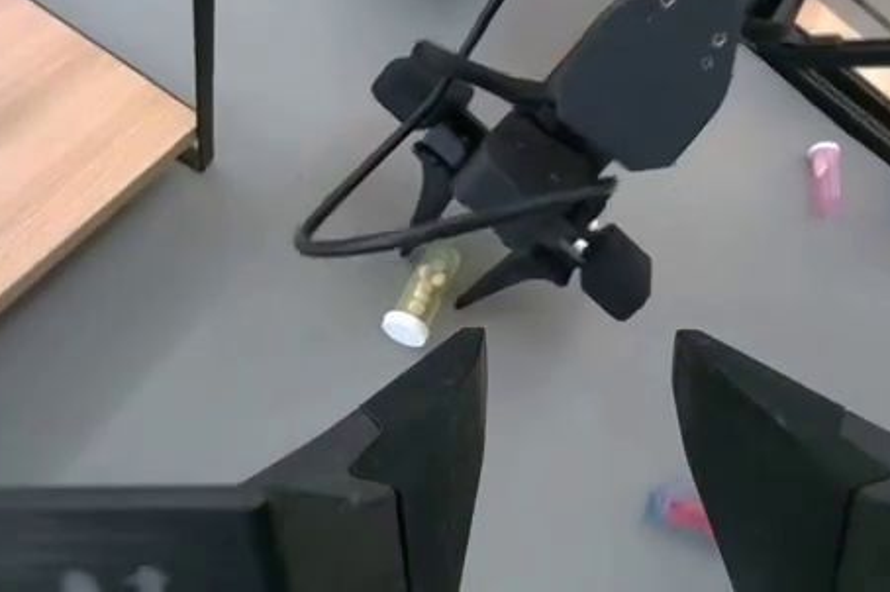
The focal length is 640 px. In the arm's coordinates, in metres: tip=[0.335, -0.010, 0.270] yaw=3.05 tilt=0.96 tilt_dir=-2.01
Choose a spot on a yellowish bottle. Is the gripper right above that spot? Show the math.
Yellowish bottle: pixel (408, 320)
Where the gripper would land: (317, 525)
Gap right in the picture ≈ 0.029 m
Gap up in the picture ≈ 0.106 m
Picture right, in the arm's axes = (cos(yaw), sin(yaw)) = (cos(3.05), sin(3.05)) = (-0.996, 0.091)
Picture up, in the arm's axes = (-sin(yaw), cos(yaw)) = (-0.091, -0.996)
Move = gap right × picture right + gap up × picture up = 0.029 × (-0.996, 0.091) + 0.106 × (-0.091, -0.996) = (-0.039, -0.103) m
New position = tip + move = (0.335, -0.010) + (-0.039, -0.103) = (0.296, -0.113) m
Distance to move = √((-0.039)² + (-0.103)²) = 0.110 m
Lined up (within 0.02 m)? 0.110 ≥ 0.02, so no
